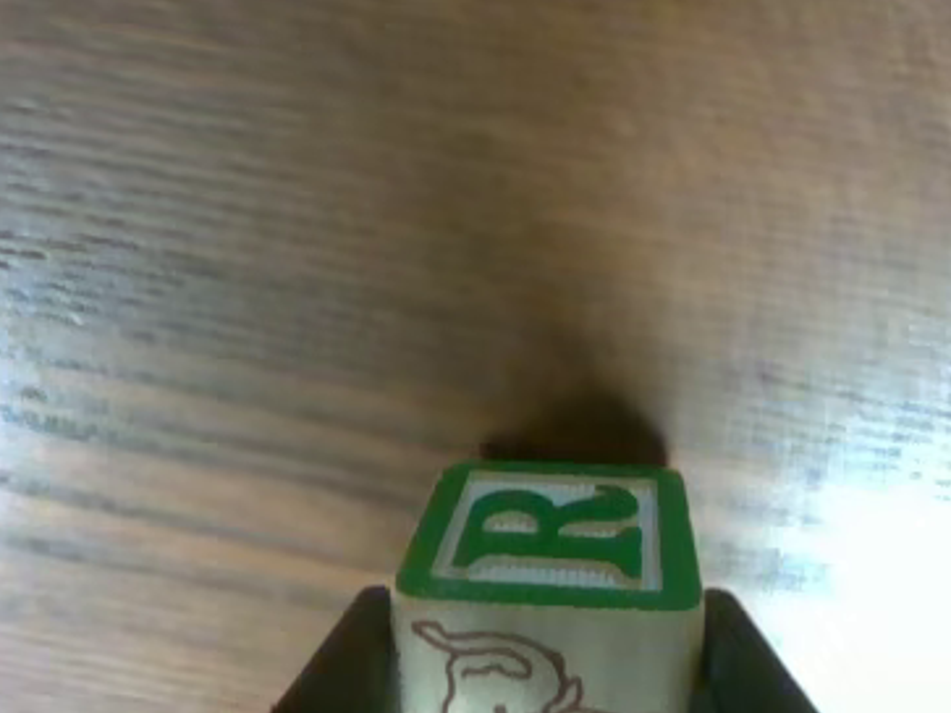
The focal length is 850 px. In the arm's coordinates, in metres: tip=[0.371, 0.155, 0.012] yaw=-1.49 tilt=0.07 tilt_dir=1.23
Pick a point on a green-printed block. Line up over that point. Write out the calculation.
Green-printed block: pixel (543, 536)
Spot straight below the gripper: (543, 637)
Gap right in the image ≈ -0.001 m
Gap up in the image ≈ 0.014 m
Image right, in the arm's axes = (cos(yaw), sin(yaw)) = (cos(-1.49), sin(-1.49)) = (0.081, -0.997)
Image up, in the arm's axes = (-sin(yaw), cos(yaw)) = (0.997, 0.081)
Move = gap right * image right + gap up * image up = -0.001 * (0.081, -0.997) + 0.014 * (0.997, 0.081) = (0.014, 0.002) m
New position = tip + move = (0.371, 0.155) + (0.014, 0.002) = (0.385, 0.157) m
Distance to move = sqrt(0.014^2 + 0.002^2) = 0.014 m
Lined up to begin with (within 0.02 m)? 0.014 < 0.02, so yes
